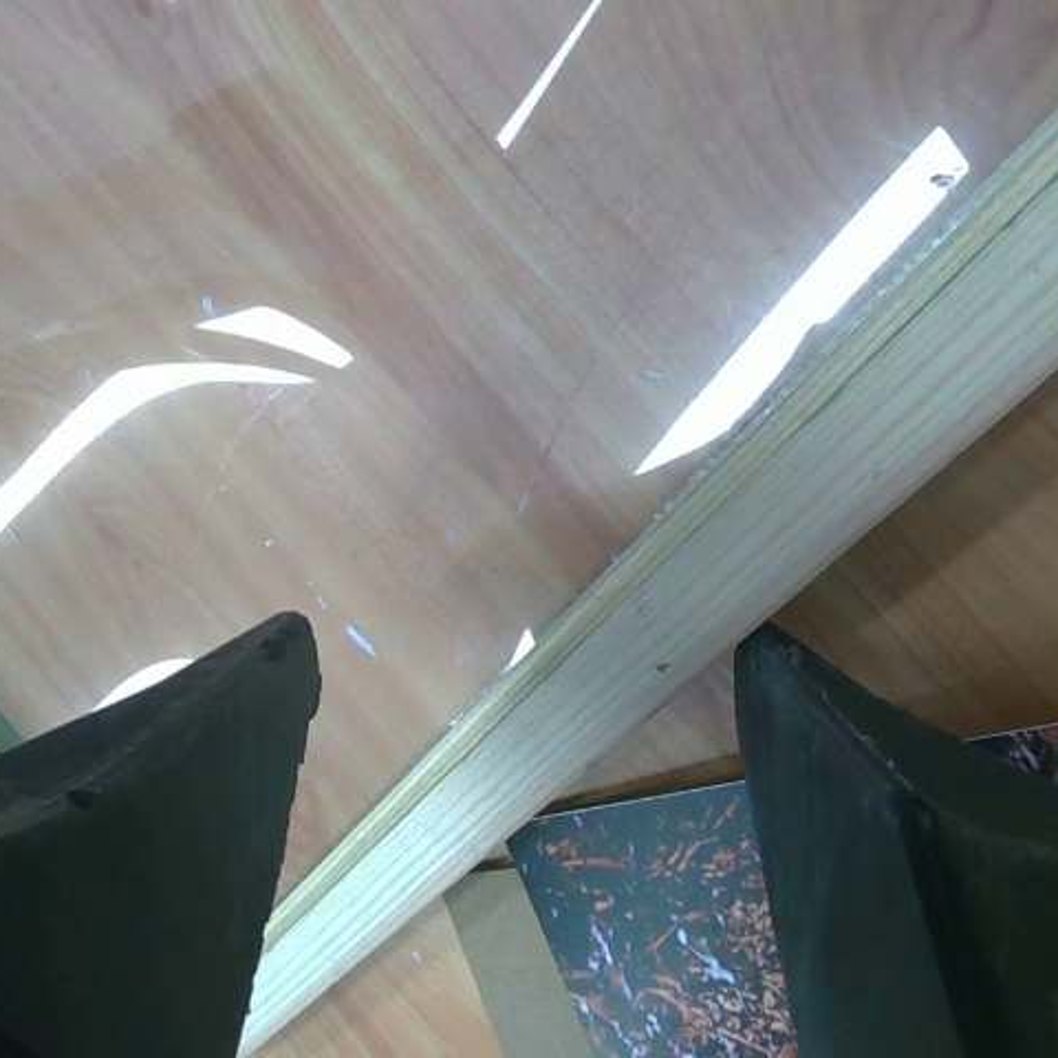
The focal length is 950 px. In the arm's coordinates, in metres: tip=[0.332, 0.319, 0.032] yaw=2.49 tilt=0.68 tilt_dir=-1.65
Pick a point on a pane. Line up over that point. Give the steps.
Pane: at (221, 314)
Going straight down, the gripper lands at: (556, 606)
Offset right in the picture ≈ -0.068 m
Offset up in the picture ≈ 0.046 m
Picture right, in the arm's axes = (cos(yaw), sin(yaw)) = (cos(2.49), sin(2.49)) = (-0.795, 0.606)
Picture up, in the arm's axes = (-sin(yaw), cos(yaw)) = (-0.606, -0.795)
Move = offset right · picture right + offset up · picture up = -0.068 · (-0.795, 0.606) + 0.046 · (-0.606, -0.795) = (0.026, -0.078) m
New position = tip + move = (0.332, 0.319) + (0.026, -0.078) = (0.358, 0.241) m
Length of the move = √(0.026² + (-0.078)²) = 0.082 m
Lined up already (within 0.02 m)? 0.082 ≥ 0.02, so no
